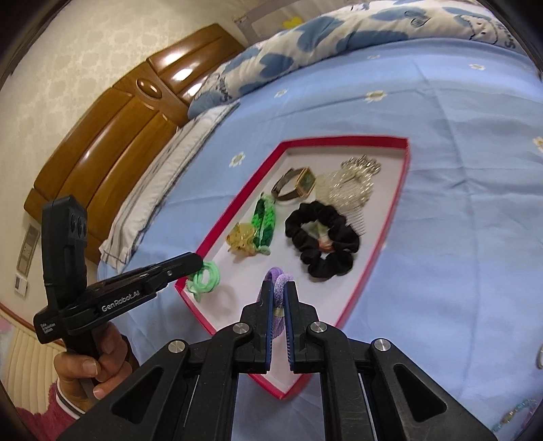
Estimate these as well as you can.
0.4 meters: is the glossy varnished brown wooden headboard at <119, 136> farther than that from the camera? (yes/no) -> Yes.
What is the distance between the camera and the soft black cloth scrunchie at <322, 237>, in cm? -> Around 19.3 centimeters.
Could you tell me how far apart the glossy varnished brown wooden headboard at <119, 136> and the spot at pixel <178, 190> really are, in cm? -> Around 62.1 centimeters.
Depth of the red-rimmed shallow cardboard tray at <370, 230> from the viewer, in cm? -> Around 18.8 centimeters.
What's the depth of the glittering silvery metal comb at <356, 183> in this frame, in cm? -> Around 22.1 centimeters.
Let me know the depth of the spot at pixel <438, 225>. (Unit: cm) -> Around 15.0 centimeters.
